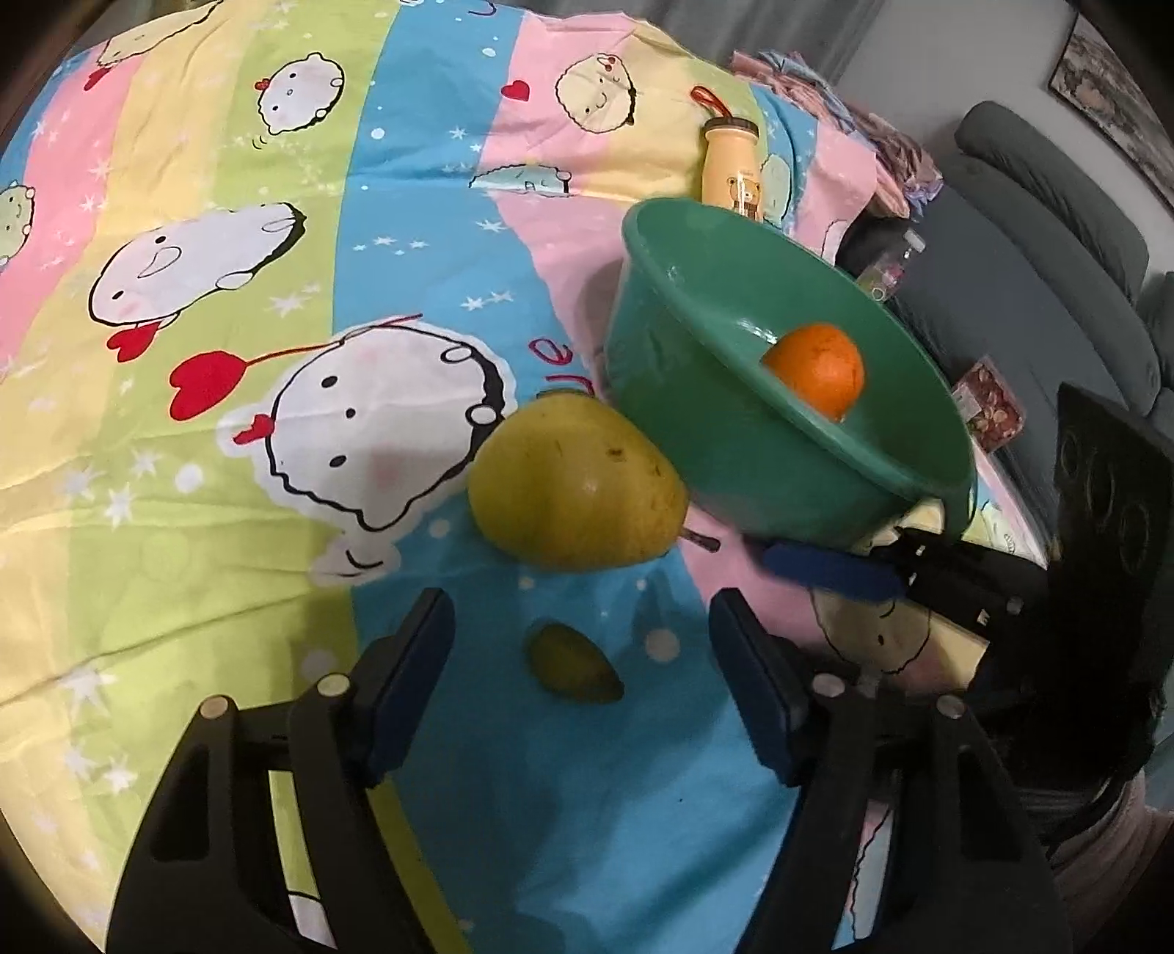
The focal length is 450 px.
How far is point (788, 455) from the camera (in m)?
0.13
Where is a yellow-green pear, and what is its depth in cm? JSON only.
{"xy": [577, 489], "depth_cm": 11.7}
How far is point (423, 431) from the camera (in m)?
0.16
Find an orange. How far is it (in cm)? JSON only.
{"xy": [819, 368], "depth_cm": 18.5}
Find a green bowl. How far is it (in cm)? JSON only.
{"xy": [705, 412], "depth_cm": 14.3}
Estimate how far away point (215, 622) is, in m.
0.10
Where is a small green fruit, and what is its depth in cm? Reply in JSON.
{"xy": [577, 665], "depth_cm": 12.2}
